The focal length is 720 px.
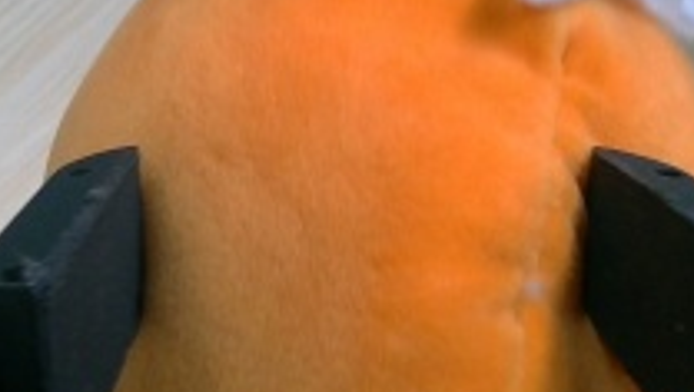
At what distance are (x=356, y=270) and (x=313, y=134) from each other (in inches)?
0.66

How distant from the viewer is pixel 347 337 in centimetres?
8.1

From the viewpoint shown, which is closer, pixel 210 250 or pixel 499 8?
pixel 210 250

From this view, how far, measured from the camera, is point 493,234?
0.084 m

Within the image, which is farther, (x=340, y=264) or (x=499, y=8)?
(x=499, y=8)

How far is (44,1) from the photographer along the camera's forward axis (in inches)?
9.46

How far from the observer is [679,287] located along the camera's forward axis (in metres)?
0.079

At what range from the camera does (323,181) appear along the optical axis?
84 mm

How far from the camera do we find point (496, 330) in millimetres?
83

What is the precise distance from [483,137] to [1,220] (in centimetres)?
14.2

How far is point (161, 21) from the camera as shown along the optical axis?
0.098 meters

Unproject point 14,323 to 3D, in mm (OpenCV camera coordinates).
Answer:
(-29, 11, 63)

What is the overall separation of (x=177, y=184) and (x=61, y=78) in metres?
0.150

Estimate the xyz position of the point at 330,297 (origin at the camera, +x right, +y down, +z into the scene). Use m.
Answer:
(-0.002, 0.011, 0.082)

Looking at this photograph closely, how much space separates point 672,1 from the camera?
130 millimetres

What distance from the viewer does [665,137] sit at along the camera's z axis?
0.328 feet

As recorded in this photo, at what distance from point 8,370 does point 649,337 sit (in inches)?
2.62

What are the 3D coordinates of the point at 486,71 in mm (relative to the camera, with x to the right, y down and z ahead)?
(17, -15, 89)

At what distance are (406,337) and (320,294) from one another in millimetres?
11

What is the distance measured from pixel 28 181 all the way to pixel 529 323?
152 millimetres
